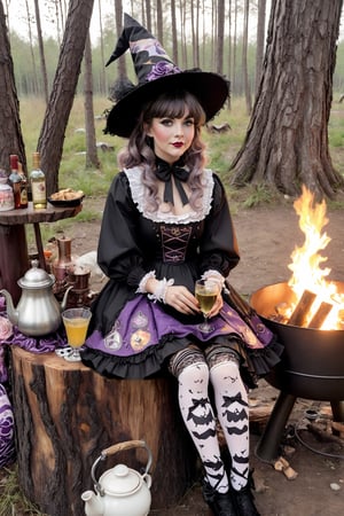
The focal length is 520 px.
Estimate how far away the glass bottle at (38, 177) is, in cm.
269.5
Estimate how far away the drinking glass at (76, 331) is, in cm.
224.2
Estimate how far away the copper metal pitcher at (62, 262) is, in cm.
309.6
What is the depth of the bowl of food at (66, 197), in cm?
270.3
